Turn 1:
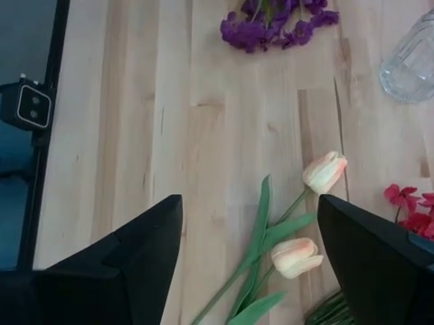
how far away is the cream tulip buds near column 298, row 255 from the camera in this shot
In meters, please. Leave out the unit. 0.279
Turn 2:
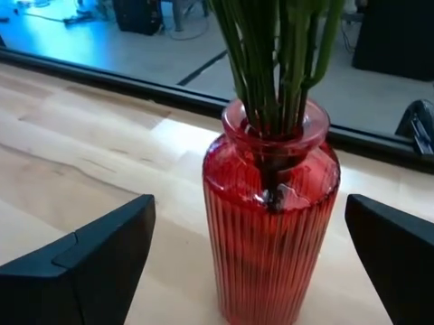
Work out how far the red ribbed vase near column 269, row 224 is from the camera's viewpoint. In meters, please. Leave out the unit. 0.097
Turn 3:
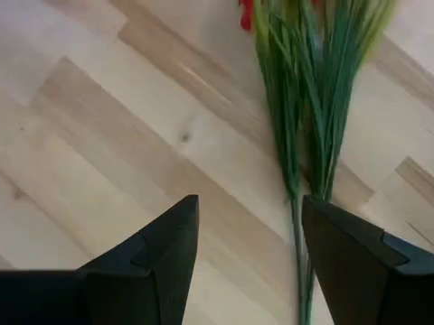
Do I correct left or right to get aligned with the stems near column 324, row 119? right
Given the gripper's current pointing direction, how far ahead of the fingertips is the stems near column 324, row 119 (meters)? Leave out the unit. 0.067
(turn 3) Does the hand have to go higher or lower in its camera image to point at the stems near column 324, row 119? up
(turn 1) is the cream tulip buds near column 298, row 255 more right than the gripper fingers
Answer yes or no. yes
